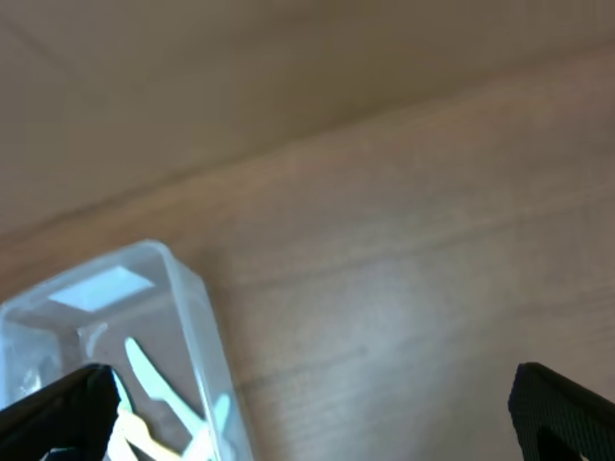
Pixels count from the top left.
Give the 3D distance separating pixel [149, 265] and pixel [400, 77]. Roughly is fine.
13 inches

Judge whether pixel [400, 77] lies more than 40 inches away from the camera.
no

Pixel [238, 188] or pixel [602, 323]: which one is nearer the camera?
pixel [602, 323]

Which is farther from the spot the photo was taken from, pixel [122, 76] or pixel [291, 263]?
pixel [291, 263]

